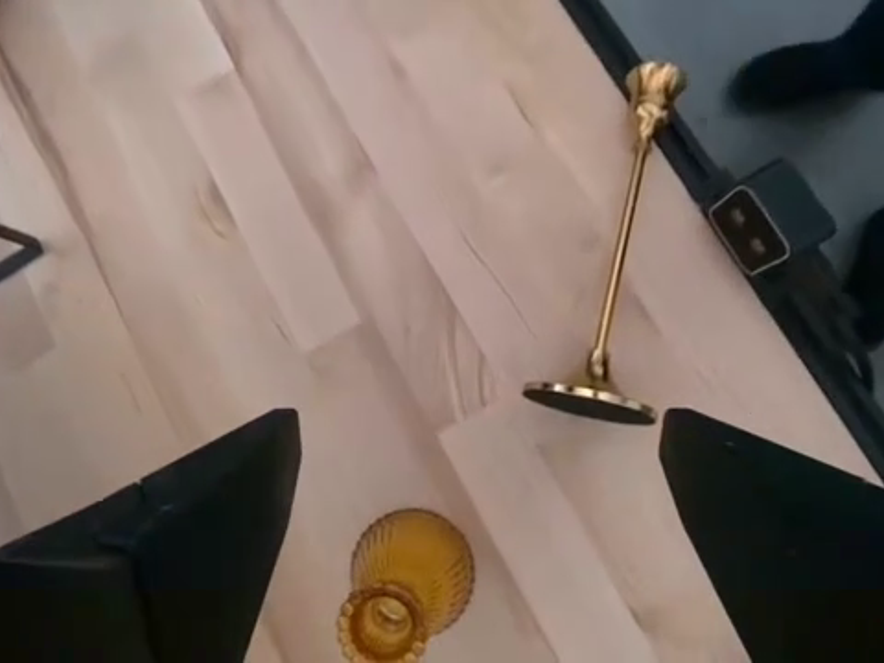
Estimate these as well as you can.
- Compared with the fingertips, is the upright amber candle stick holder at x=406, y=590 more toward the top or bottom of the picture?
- bottom
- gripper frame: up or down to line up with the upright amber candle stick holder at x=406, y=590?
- down
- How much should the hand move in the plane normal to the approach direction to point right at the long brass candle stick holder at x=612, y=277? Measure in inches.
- 3.5 inches right and 1.1 inches down
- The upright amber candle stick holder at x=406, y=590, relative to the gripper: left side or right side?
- left
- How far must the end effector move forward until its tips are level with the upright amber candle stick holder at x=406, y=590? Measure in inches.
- 4.1 inches
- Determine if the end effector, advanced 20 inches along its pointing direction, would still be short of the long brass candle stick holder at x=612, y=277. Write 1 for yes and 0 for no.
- 0
